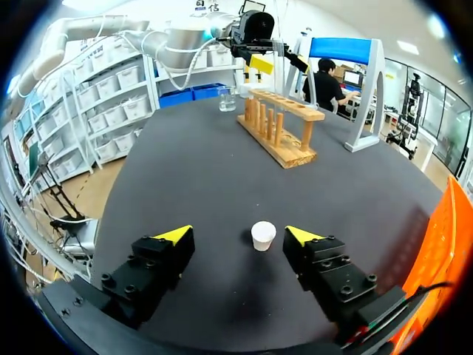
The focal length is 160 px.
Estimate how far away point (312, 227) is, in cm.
15.1
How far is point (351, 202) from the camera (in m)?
0.170
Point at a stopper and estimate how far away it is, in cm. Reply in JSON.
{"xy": [263, 234], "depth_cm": 12.4}
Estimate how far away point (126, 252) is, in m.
0.129
